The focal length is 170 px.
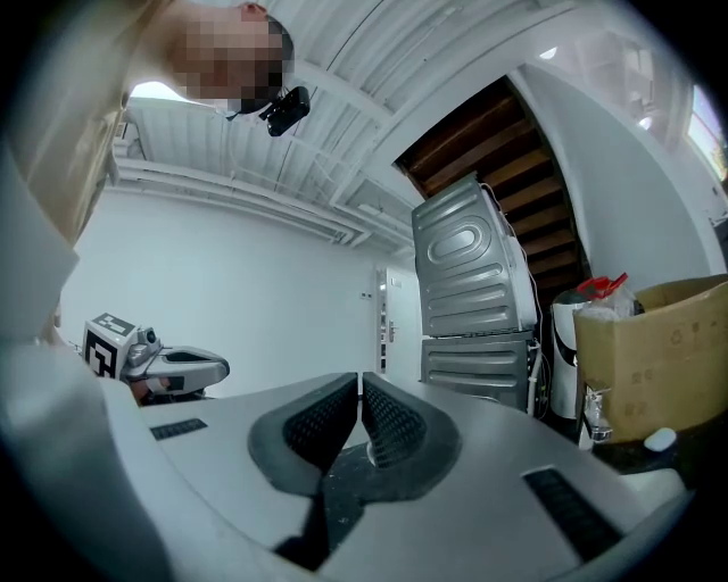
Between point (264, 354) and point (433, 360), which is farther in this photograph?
point (264, 354)

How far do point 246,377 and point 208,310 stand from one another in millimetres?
797

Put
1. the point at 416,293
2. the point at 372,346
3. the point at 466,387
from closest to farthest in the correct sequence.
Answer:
the point at 466,387
the point at 372,346
the point at 416,293

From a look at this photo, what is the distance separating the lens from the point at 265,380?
1.58 metres

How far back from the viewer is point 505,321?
0.57 metres

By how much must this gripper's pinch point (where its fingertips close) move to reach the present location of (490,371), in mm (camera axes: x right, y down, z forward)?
(533, 286, 466)

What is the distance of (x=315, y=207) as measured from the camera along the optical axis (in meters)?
1.84

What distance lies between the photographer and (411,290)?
3072 millimetres

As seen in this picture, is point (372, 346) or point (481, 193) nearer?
point (481, 193)

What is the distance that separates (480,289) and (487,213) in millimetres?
374

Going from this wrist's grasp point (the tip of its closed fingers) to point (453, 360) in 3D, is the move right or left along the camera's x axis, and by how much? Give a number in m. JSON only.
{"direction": "right", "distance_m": 0.431}

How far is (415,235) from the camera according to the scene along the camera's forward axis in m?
1.03

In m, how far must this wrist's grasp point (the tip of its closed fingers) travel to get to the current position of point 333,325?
2.16

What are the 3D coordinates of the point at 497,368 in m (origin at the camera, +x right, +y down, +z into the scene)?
(0.543, 0.324, 0.552)

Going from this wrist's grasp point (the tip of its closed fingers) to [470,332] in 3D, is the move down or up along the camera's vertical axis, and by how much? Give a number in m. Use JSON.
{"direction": "down", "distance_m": 0.142}

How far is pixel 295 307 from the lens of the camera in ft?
6.43

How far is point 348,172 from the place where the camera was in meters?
1.44

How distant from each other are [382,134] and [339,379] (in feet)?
5.41

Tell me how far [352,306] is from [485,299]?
188.8cm

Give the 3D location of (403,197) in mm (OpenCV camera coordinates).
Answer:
(452, -1035, 1777)

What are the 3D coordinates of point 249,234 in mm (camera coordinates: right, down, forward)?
(-1364, -653, 1802)

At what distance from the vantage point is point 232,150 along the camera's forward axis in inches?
48.80

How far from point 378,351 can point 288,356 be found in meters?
1.28

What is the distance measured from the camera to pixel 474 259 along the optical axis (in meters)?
0.71

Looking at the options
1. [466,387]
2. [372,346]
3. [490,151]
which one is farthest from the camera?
[372,346]

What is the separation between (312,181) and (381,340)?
7.682 feet
